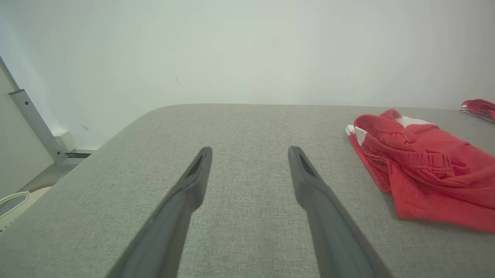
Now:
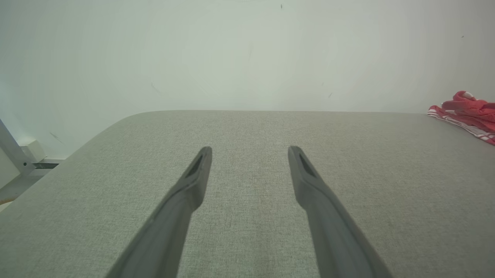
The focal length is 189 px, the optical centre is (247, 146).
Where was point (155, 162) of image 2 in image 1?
[185, 151]
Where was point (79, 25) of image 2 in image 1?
[109, 21]
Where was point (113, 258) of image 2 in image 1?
hidden
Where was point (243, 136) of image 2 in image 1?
[268, 129]
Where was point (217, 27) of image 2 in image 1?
[241, 21]
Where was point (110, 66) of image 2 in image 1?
[137, 60]
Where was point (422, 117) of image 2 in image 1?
[454, 113]
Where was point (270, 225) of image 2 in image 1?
[300, 213]
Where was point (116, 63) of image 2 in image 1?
[144, 58]
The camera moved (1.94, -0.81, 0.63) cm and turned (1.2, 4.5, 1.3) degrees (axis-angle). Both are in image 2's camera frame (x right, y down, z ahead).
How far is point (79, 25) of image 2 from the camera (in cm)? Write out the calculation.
Match in image 1: (109, 21)
Lens distortion: too large to triangulate
Estimated depth ~ 54.9 cm
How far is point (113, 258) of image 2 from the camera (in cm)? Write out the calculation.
Match in image 1: hidden, so can't triangulate
Estimated depth ~ 18.4 cm
